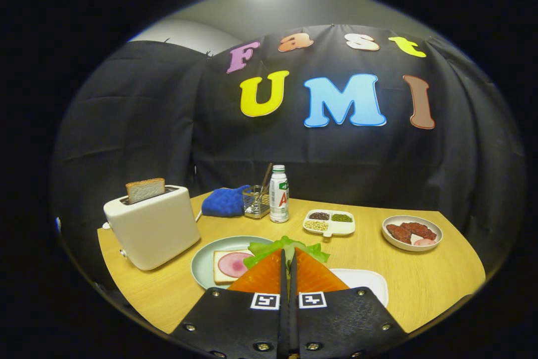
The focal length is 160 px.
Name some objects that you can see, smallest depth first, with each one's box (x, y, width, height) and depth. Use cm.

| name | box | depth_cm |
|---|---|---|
| bread slice | [213, 249, 39, 36] | 22.3 |
| light green plate | [191, 236, 81, 53] | 26.2 |
| pink ham slice | [218, 252, 34, 26] | 26.5 |
| brown meat slice | [401, 222, 35, 18] | 36.1 |
| brown meat slice | [386, 224, 25, 20] | 36.5 |
| white divided tray | [303, 209, 52, 28] | 45.7 |
| white bowl | [382, 215, 61, 37] | 46.1 |
| white bottle | [269, 165, 20, 58] | 49.5 |
| blue cloth | [202, 185, 48, 32] | 54.4 |
| metal wire basket | [243, 185, 27, 33] | 56.1 |

